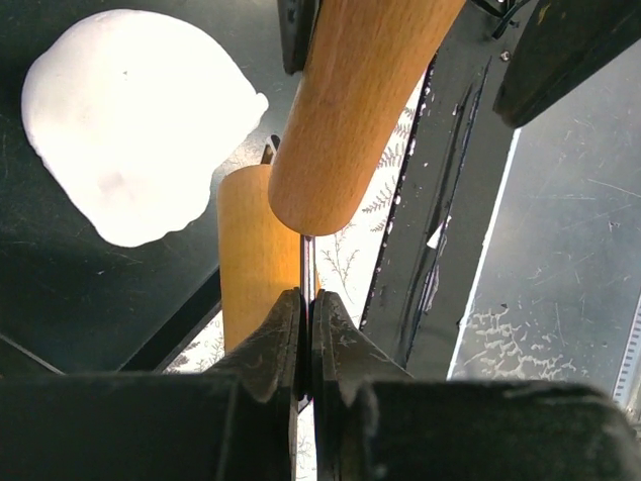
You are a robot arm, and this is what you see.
farthest of the black tray and the wooden rolling pin located at [378, 35]:
The black tray.
width across the dough:
5.3 inches.
